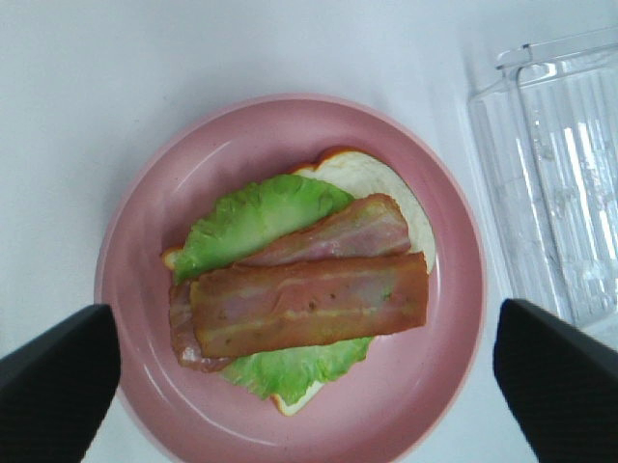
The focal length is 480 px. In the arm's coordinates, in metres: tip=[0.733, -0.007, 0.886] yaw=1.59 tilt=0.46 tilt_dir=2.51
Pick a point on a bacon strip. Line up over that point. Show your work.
Bacon strip: pixel (249, 309)
Where the gripper would land: (233, 272)
Offset right in the picture ≈ 0.009 m
Offset up in the picture ≈ -0.018 m
Picture right, in the arm's axes = (cos(yaw), sin(yaw)) = (cos(1.59), sin(1.59)) = (-0.019, 1.000)
Picture up, in the arm's axes = (-sin(yaw), cos(yaw)) = (-1.000, -0.019)
Move = offset right * picture right + offset up * picture up = 0.009 * (-0.019, 1.000) + (-0.018) * (-1.000, -0.019) = (0.018, 0.009) m
New position = tip + move = (0.733, -0.007) + (0.018, 0.009) = (0.751, 0.002) m
Length of the move = sqrt(0.018^2 + 0.009^2) = 0.02012 m
Lined up before the move (within 0.02 m)? 0.02012 >= 0.02, so no
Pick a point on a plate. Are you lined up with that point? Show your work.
Plate: pixel (368, 417)
Where the gripper would land: (233, 272)
Offset right in the picture ≈ 0.083 m
Offset up in the picture ≈ -0.088 m
Picture right, in the arm's axes = (cos(yaw), sin(yaw)) = (cos(1.59), sin(1.59)) = (-0.019, 1.000)
Picture up, in the arm's axes = (-sin(yaw), cos(yaw)) = (-1.000, -0.019)
Move = offset right * picture right + offset up * picture up = 0.083 * (-0.019, 1.000) + (-0.088) * (-1.000, -0.019) = (0.086, 0.085) m
New position = tip + move = (0.733, -0.007) + (0.086, 0.085) = (0.819, 0.078) m
Length of the move = sqrt(0.086^2 + 0.085^2) = 0.121 m
Lined up (within 0.02 m)? 0.121 >= 0.02, so no
